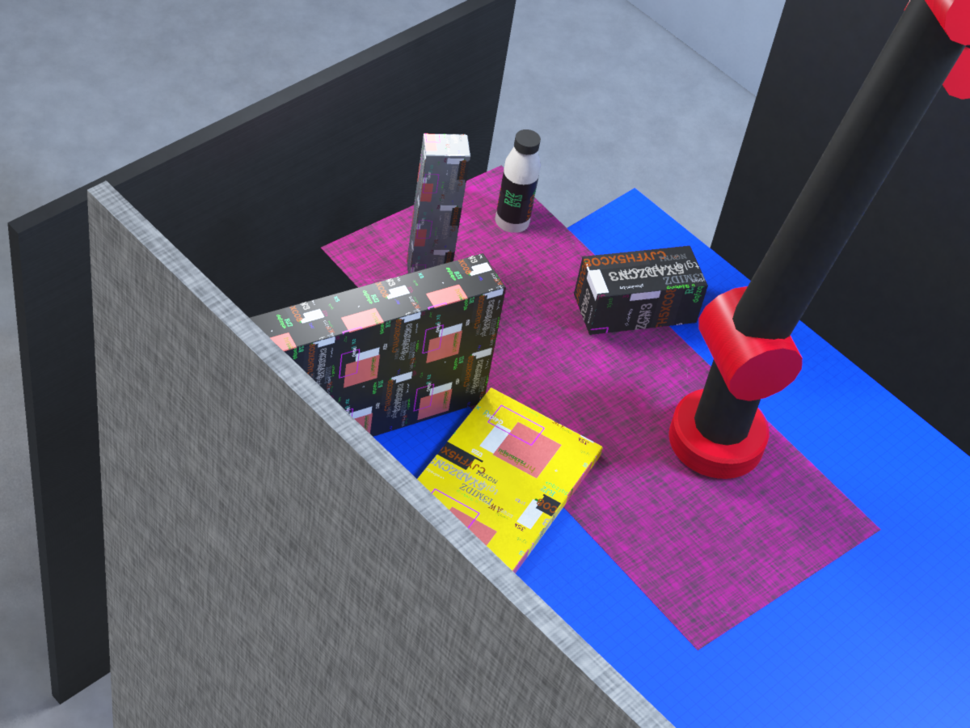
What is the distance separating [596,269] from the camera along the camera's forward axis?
7.120ft

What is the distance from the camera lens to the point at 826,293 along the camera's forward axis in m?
2.554

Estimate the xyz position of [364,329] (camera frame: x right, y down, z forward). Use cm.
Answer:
(-12.2, -3.5, 190.3)

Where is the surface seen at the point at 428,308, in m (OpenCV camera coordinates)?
(-0.058, -0.057, 1.929)

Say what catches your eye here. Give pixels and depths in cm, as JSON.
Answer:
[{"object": "book", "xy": [509, 474], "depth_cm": 202.3}]

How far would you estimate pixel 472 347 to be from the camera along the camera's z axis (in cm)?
201.4

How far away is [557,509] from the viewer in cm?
200.1

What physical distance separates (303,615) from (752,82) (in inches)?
92.41

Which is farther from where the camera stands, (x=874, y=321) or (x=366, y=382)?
(x=874, y=321)

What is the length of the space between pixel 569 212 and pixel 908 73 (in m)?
1.847

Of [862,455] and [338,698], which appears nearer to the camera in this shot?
[338,698]

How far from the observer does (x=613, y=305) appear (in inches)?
85.06

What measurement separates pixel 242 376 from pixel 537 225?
2.613 feet

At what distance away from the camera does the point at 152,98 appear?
11.783 ft

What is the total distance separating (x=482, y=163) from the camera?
259.3 centimetres

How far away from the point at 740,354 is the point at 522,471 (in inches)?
10.70

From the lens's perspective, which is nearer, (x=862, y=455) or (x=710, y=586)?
(x=710, y=586)

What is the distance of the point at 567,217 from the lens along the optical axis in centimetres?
351.8
